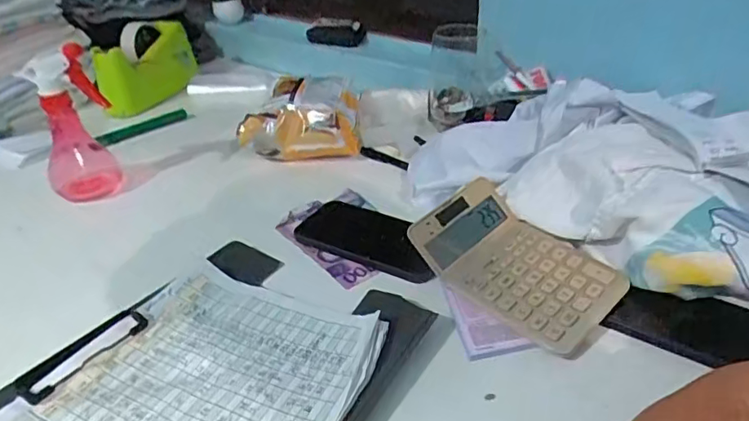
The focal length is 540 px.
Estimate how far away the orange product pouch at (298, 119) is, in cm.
71.3
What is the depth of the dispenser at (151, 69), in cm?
89.9
